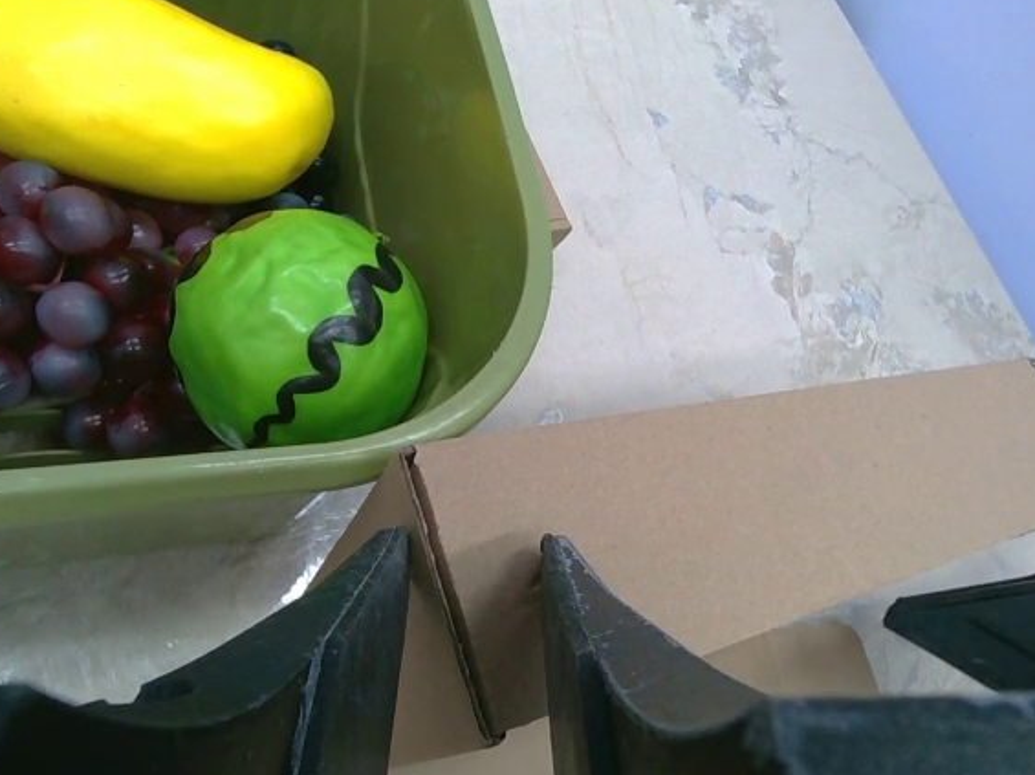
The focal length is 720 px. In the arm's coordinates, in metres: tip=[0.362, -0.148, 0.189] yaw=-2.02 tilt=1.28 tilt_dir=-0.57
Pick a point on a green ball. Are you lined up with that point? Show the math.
Green ball: at (299, 330)
Where the gripper would land if lowered vertically: (472, 547)
Offset right in the picture ≈ -0.037 m
Offset up in the picture ≈ 0.069 m
Picture right, in the arm's axes = (cos(yaw), sin(yaw)) = (cos(-2.02), sin(-2.02)) = (-0.434, -0.901)
Picture up, in the arm's axes = (-sin(yaw), cos(yaw)) = (0.901, -0.434)
Move = offset right × picture right + offset up × picture up = -0.037 × (-0.434, -0.901) + 0.069 × (0.901, -0.434) = (0.078, 0.003) m
Target = tip + move = (0.362, -0.148) + (0.078, 0.003) = (0.440, -0.145) m
Length of the move = √(0.078² + 0.003²) = 0.078 m
Lined up (within 0.02 m)? 0.078 ≥ 0.02, so no
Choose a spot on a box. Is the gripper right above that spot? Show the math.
Box: at (739, 515)
Where the gripper would land if lowered vertically: (472, 547)
Offset right in the picture ≈ 0.065 m
Offset up in the picture ≈ 0.012 m
Picture right, in the arm's axes = (cos(yaw), sin(yaw)) = (cos(-2.02), sin(-2.02)) = (-0.434, -0.901)
Picture up, in the arm's axes = (-sin(yaw), cos(yaw)) = (0.901, -0.434)
Move = offset right × picture right + offset up × picture up = 0.065 × (-0.434, -0.901) + 0.012 × (0.901, -0.434) = (-0.017, -0.064) m
Target = tip + move = (0.362, -0.148) + (-0.017, -0.064) = (0.345, -0.212) m
Length of the move = √((-0.017)² + (-0.064)²) = 0.066 m
Lined up (within 0.02 m)? 0.066 ≥ 0.02, so no
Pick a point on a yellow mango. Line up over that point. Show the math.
Yellow mango: at (103, 83)
Where the gripper would land if lowered vertically: (472, 547)
Offset right in the picture ≈ -0.103 m
Offset up in the picture ≈ 0.147 m
Picture right, in the arm's axes = (cos(yaw), sin(yaw)) = (cos(-2.02), sin(-2.02)) = (-0.434, -0.901)
Picture up, in the arm's axes = (-sin(yaw), cos(yaw)) = (0.901, -0.434)
Move = offset right × picture right + offset up × picture up = -0.103 × (-0.434, -0.901) + 0.147 × (0.901, -0.434) = (0.177, 0.029) m
Target = tip + move = (0.362, -0.148) + (0.177, 0.029) = (0.539, -0.119) m
Length of the move = √(0.177² + 0.029²) = 0.179 m
Lined up already (within 0.02 m)? 0.179 ≥ 0.02, so no
